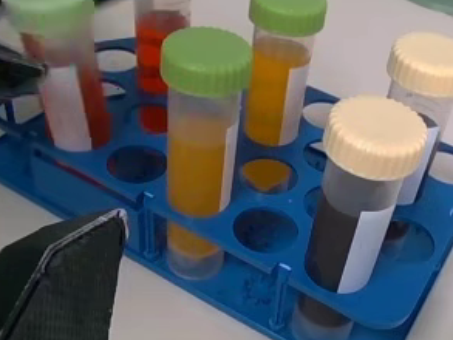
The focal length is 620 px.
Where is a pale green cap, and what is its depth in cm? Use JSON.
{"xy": [47, 2], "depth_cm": 23.6}
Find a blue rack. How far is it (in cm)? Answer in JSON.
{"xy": [263, 229], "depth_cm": 27.4}
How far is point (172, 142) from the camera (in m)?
0.246
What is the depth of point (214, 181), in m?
0.253
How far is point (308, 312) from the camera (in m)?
0.260
